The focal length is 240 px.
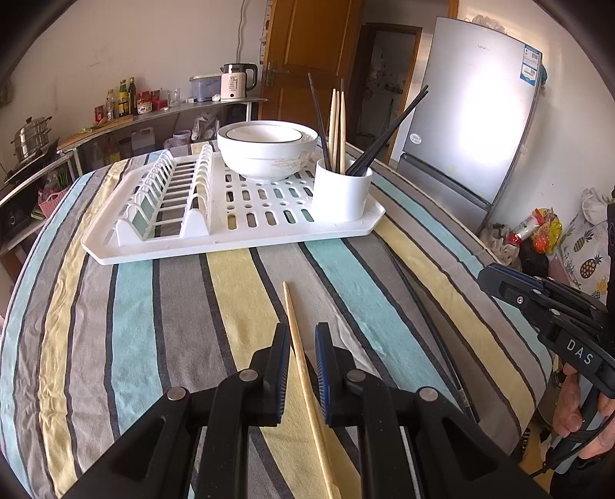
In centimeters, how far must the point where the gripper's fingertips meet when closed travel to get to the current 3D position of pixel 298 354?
4.5

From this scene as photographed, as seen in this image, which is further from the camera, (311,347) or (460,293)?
(460,293)

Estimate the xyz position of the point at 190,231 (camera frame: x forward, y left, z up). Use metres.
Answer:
(0.222, 0.117, 0.039)

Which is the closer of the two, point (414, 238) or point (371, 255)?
point (371, 255)

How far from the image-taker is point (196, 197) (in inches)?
9.31

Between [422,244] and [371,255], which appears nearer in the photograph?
[371,255]

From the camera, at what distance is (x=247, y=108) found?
1.125m

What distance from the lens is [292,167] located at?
1.032ft

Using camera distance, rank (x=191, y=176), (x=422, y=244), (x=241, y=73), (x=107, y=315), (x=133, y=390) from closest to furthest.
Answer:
1. (x=133, y=390)
2. (x=107, y=315)
3. (x=422, y=244)
4. (x=191, y=176)
5. (x=241, y=73)

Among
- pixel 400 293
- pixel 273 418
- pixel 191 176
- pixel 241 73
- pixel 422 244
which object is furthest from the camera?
pixel 241 73

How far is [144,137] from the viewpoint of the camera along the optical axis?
1.031m

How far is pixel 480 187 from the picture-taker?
720 mm

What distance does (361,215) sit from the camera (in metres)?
0.287

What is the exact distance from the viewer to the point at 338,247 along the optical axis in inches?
10.27

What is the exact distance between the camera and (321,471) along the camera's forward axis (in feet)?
0.355

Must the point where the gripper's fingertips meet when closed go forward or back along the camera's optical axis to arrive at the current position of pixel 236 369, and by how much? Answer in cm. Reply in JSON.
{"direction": "forward", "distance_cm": 2.1}

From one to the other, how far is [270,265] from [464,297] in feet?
0.751

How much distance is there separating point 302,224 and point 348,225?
0.053 meters

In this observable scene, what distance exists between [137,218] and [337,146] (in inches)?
10.48

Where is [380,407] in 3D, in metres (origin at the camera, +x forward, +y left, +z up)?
(0.062, -0.024, -0.043)

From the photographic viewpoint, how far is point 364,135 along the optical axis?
314.4 centimetres

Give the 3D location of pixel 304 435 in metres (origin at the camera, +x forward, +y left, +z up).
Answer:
(0.125, 0.000, -0.108)

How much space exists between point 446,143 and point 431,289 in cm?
87.8

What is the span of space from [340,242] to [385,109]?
159.37 inches

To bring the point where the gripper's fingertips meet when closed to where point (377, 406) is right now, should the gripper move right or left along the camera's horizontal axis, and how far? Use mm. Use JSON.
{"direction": "right", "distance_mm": 23}

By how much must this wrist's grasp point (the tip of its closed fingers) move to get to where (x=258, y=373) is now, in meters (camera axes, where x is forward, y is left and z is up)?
(-0.051, 0.017, -0.004)

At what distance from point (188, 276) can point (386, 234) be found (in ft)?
0.792
